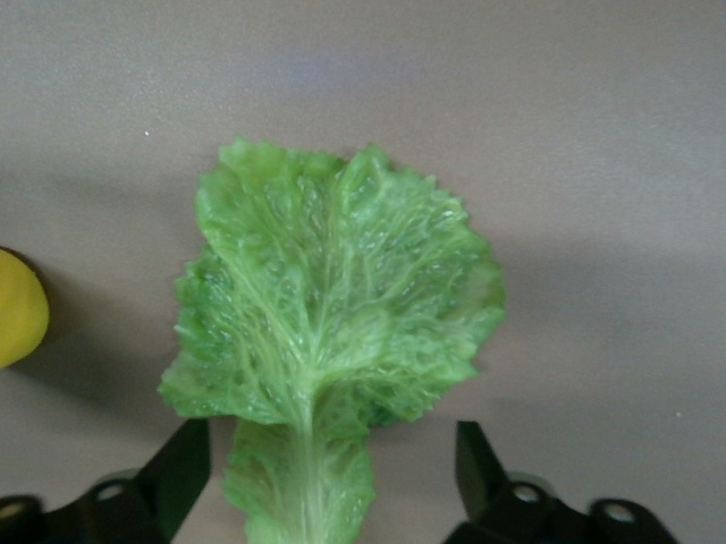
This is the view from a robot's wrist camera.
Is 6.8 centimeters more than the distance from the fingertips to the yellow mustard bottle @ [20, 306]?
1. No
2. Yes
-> 1
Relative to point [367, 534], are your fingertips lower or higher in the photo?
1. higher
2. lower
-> 1
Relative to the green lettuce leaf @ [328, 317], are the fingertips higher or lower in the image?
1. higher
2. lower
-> 2
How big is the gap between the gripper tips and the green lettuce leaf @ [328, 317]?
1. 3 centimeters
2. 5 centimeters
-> 2
